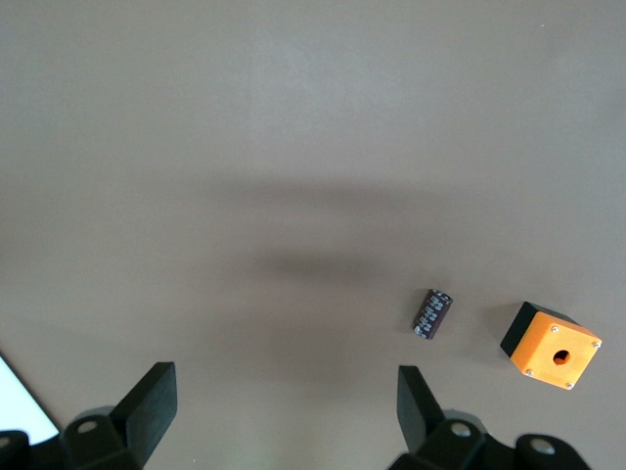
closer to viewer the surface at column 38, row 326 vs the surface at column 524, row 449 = the surface at column 524, row 449
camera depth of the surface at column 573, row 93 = 440 mm
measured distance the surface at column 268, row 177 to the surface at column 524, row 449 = 410 mm
